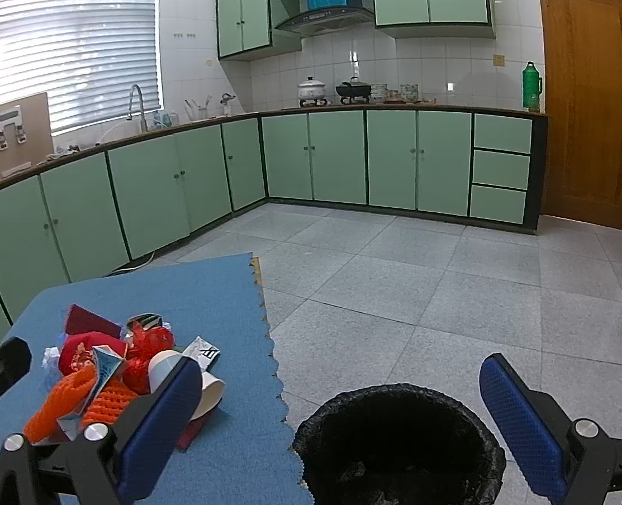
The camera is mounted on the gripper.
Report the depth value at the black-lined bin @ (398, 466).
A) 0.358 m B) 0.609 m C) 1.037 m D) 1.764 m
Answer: B
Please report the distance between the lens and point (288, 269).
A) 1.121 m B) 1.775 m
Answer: B
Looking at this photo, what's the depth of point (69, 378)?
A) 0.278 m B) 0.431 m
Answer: A
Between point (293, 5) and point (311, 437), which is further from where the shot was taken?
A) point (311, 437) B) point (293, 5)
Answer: B
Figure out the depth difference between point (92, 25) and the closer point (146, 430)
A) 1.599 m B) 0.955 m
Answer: A
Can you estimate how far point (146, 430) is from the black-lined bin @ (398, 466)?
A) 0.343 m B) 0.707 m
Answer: B
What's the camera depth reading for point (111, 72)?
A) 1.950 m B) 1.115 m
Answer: A
